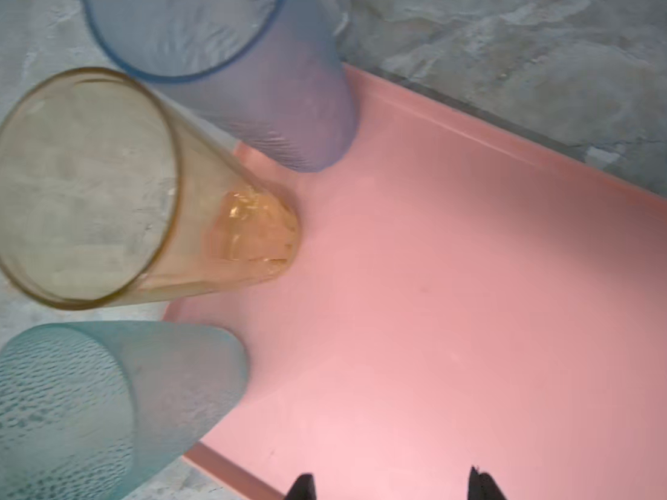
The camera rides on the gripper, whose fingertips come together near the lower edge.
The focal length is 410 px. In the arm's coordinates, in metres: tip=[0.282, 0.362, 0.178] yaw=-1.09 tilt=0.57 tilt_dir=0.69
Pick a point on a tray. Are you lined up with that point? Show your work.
Tray: pixel (509, 317)
Where the gripper would land: (420, 375)
Error right in the image ≈ 0.057 m
Error up in the image ≈ 0.035 m
Image right, in the arm's axes = (cos(yaw), sin(yaw)) = (cos(-1.09), sin(-1.09)) = (0.462, -0.887)
Image up, in the arm's axes = (-sin(yaw), cos(yaw)) = (0.887, 0.462)
Move = error right × image right + error up × image up = 0.057 × (0.462, -0.887) + 0.035 × (0.887, 0.462) = (0.057, -0.034) m
Goal = tip + move = (0.282, 0.362) + (0.057, -0.034) = (0.339, 0.328) m
Length of the move = √(0.057² + (-0.034)²) = 0.066 m
Lined up (within 0.02 m)? 0.066 ≥ 0.02, so no
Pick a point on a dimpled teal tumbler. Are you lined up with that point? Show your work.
Dimpled teal tumbler: pixel (102, 398)
Where the gripper would land: (420, 375)
Error right in the image ≈ -0.125 m
Error up in the image ≈ 0.005 m (as if seen from straight overhead; perspective puts the point's pixel below the landing spot)
Image right, in the arm's axes = (cos(yaw), sin(yaw)) = (cos(-1.09), sin(-1.09)) = (0.462, -0.887)
Image up, in the arm's axes = (-sin(yaw), cos(yaw)) = (0.887, 0.462)
Move = error right × image right + error up × image up = -0.125 × (0.462, -0.887) + 0.005 × (0.887, 0.462) = (-0.053, 0.113) m
Goal = tip + move = (0.282, 0.362) + (-0.053, 0.113) = (0.229, 0.475) m
Length of the move = √((-0.053)² + 0.113²) = 0.125 m
Lined up (within 0.02 m)? 0.125 ≥ 0.02, so no
